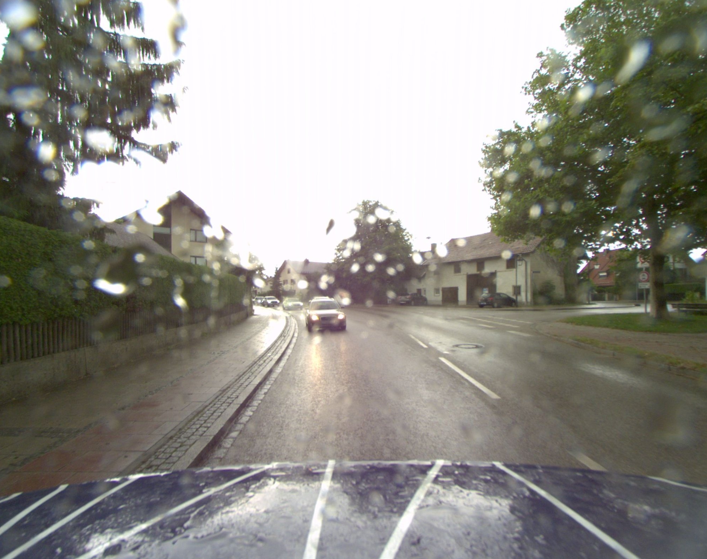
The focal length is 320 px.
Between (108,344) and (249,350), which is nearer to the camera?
(108,344)

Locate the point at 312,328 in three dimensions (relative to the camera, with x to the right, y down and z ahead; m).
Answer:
(-1.86, 2.16, 13.85)

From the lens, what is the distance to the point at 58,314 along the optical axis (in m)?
4.89

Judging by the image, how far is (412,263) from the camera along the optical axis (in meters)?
49.0

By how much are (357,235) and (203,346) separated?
34.6m

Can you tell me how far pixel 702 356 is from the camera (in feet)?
24.0

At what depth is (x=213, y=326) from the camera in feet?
41.2

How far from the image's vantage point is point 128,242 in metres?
12.6

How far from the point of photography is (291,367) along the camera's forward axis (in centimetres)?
748

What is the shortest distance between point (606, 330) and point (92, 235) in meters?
16.2

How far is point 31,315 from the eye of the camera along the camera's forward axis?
445 cm

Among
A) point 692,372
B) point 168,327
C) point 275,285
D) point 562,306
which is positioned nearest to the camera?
point 692,372

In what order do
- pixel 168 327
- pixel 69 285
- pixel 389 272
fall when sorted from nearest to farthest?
pixel 69 285 < pixel 168 327 < pixel 389 272

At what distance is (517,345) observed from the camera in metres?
9.65

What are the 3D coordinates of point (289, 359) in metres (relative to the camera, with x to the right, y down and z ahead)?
(-1.78, 2.18, 8.54)

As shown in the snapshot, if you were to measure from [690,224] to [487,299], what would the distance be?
22432 mm

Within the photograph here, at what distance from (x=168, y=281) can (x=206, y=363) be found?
2913mm

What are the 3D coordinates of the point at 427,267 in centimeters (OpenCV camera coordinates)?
(950, -153, 4322)

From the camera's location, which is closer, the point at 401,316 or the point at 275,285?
the point at 401,316

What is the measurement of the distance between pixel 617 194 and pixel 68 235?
15713 millimetres

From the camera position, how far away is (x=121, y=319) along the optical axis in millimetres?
6500

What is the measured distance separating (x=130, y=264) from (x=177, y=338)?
292 centimetres

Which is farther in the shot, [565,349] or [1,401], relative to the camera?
[565,349]
